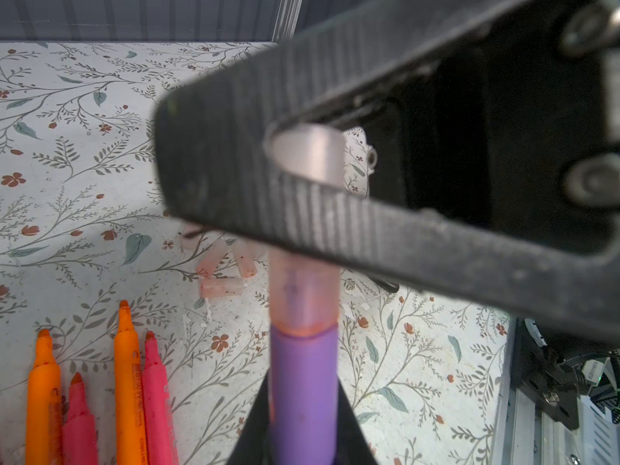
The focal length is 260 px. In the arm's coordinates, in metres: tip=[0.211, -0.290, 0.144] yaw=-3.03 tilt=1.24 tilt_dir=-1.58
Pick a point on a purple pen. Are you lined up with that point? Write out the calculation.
Purple pen: at (303, 385)
Spot straight below the gripper: (241, 433)
Error right in the picture ~ -0.015 m (measured in the arm's xy plane; from this camera angle, the point appears right of the landing spot)
Error up in the picture ~ -0.014 m (measured in the arm's xy plane; from this camera angle, the point appears above the landing spot)
Picture right, in the arm's axes = (cos(yaw), sin(yaw)) = (cos(-3.03), sin(-3.03)) = (-0.994, -0.111)
Picture up, in the arm's axes = (-sin(yaw), cos(yaw)) = (0.111, -0.994)
Move = error right * picture right + error up * picture up = -0.015 * (-0.994, -0.111) + (-0.014) * (0.111, -0.994) = (0.013, 0.016) m
Target = tip + move = (0.211, -0.290) + (0.013, 0.016) = (0.224, -0.274) m
Distance to move = sqrt(0.013**2 + 0.016**2) = 0.021 m
Lined up (within 0.02 m)? 0.021 >= 0.02, so no
